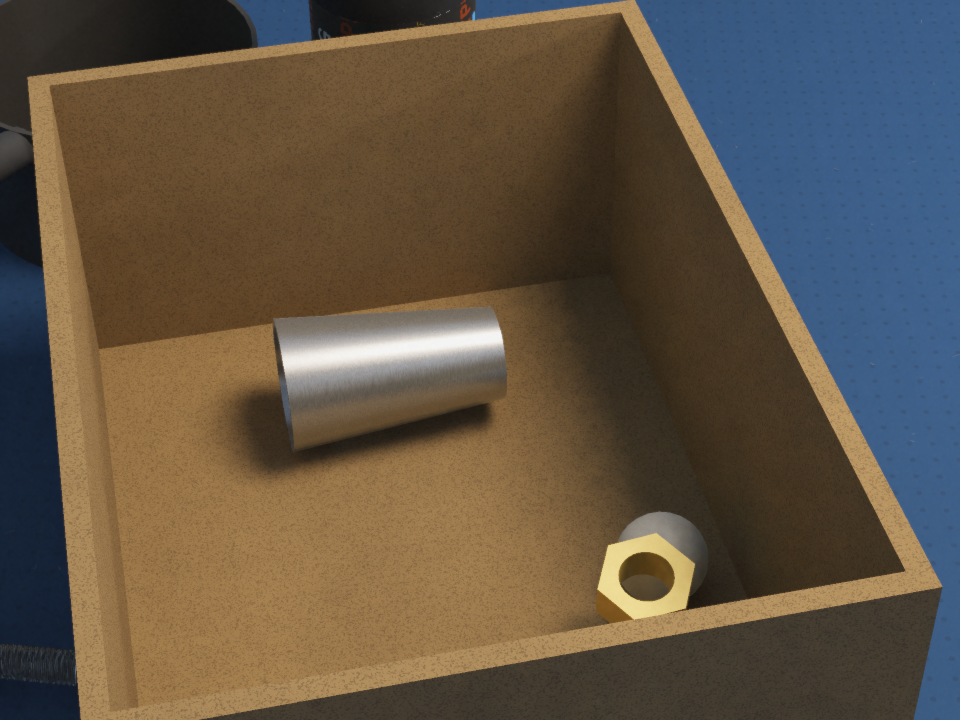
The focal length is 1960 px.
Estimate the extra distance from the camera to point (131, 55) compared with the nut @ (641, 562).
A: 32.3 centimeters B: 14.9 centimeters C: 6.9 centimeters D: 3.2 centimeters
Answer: A
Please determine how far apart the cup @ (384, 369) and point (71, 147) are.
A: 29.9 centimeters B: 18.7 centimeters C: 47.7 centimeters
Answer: B
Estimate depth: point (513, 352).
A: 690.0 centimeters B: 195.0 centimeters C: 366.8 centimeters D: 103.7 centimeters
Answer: D
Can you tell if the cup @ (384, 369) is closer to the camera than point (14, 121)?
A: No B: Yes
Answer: B
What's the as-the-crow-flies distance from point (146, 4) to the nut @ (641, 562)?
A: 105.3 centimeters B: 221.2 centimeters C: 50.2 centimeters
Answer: C
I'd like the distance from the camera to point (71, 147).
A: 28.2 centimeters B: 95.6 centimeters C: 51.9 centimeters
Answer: B
